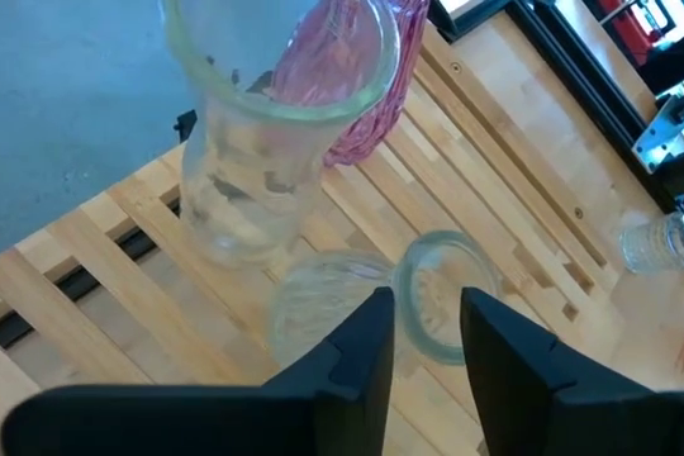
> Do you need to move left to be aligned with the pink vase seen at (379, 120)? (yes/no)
yes
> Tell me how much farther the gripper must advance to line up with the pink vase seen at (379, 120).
about 11.4cm
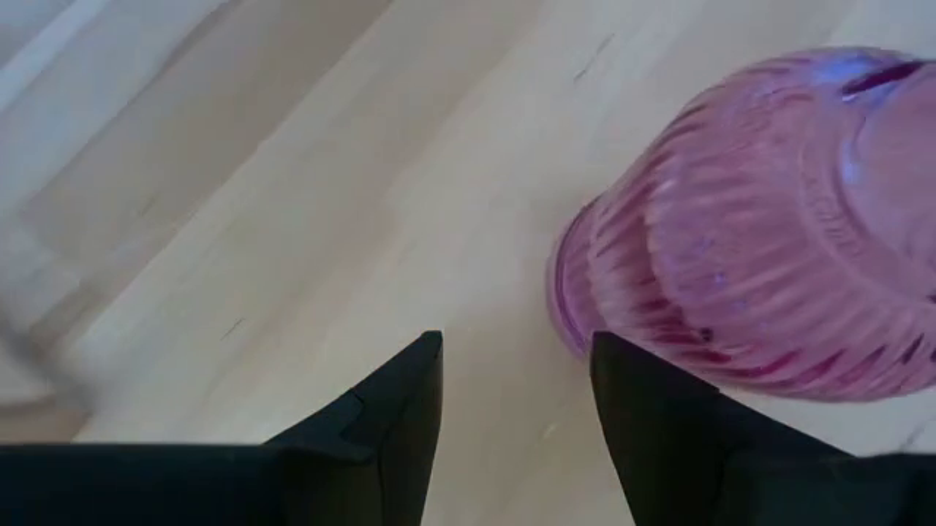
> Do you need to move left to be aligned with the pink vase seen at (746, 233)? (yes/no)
no
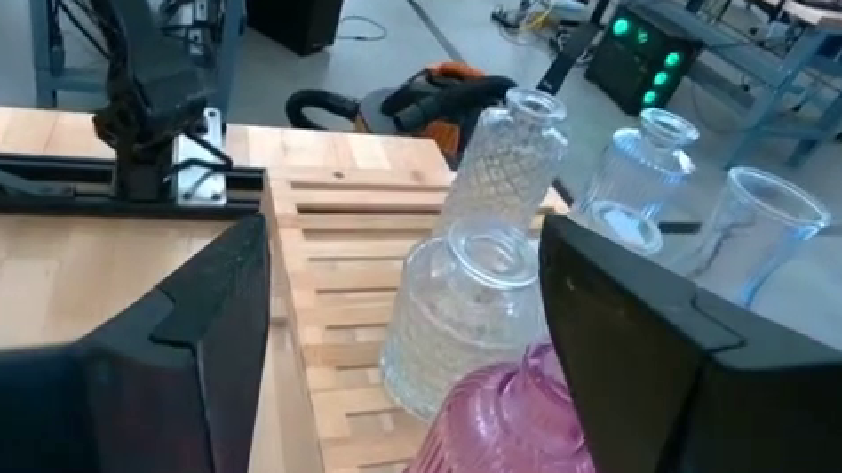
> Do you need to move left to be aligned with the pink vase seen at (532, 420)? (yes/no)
no
